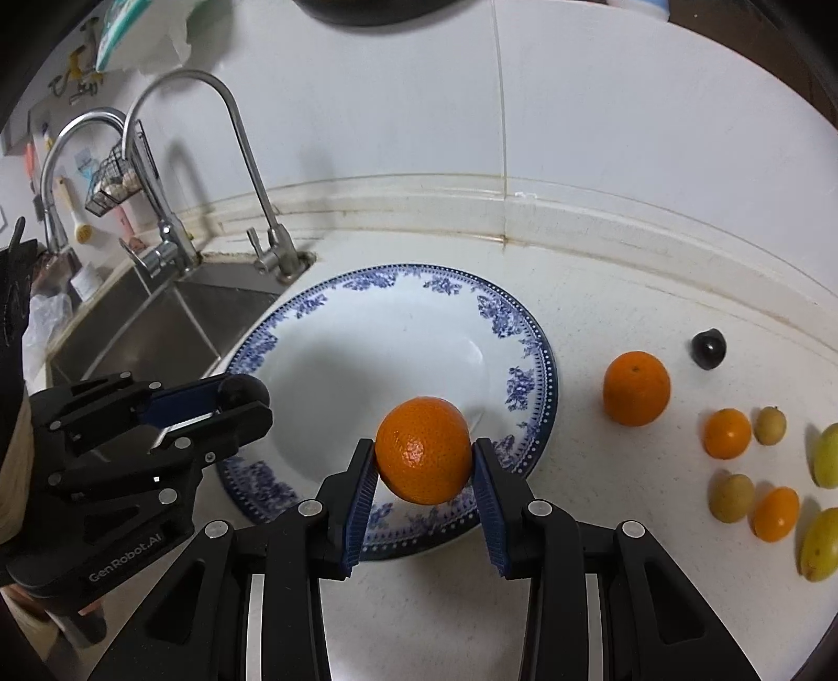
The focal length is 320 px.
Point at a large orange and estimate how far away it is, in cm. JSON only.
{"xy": [423, 449], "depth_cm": 10.1}
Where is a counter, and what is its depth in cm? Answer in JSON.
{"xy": [603, 309], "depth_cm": 21.9}
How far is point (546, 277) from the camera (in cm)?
25.1
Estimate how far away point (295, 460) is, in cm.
16.2
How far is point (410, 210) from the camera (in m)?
0.314
